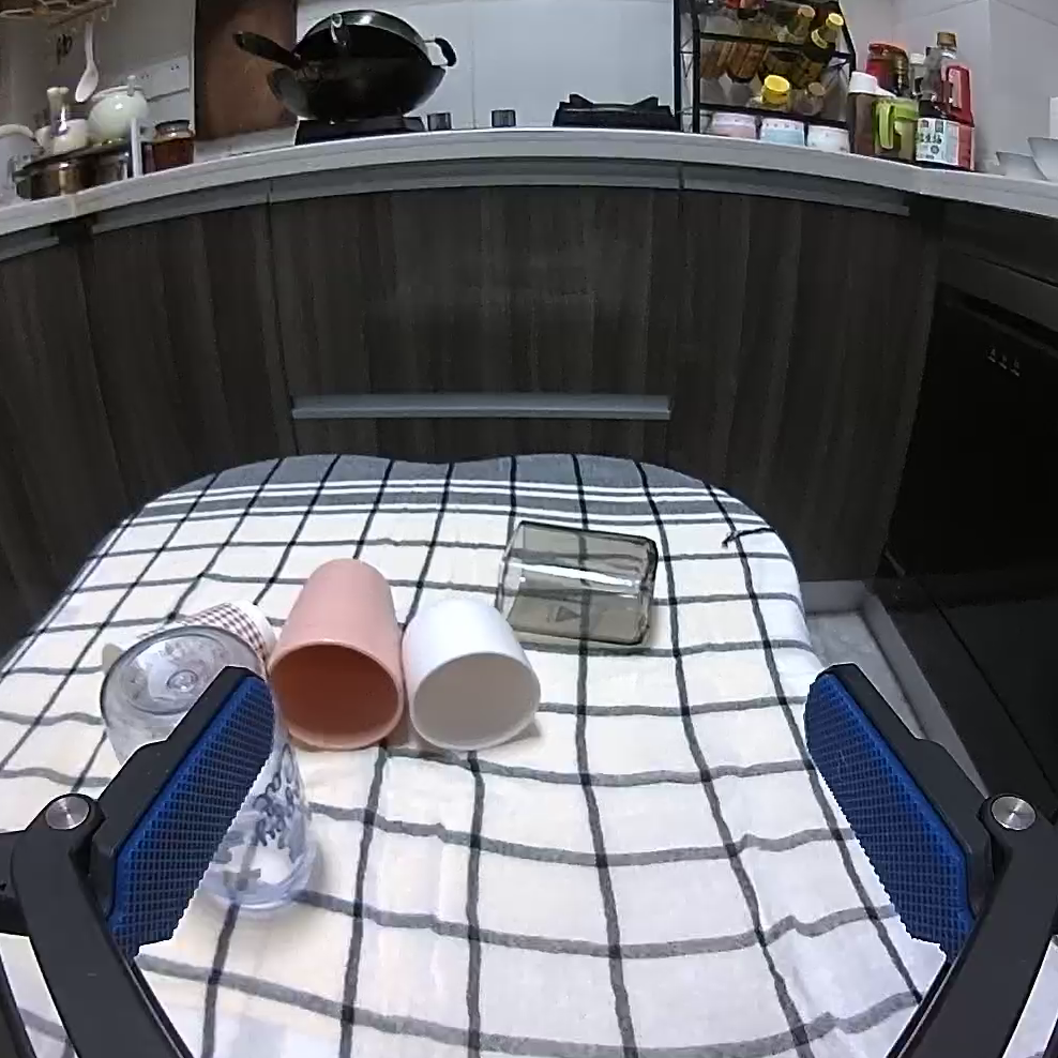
Input: Towing the white cup @ 471,677 and the wok @ 359,61 away from the lens together, is the wok @ 359,61 the trailing one?
Output: No.
Input: For a time-of-flight sensor at the lens, would the wok @ 359,61 or the white cup @ 471,677 return its echo earlier? Answer the white cup @ 471,677 or the wok @ 359,61.
Output: The white cup.
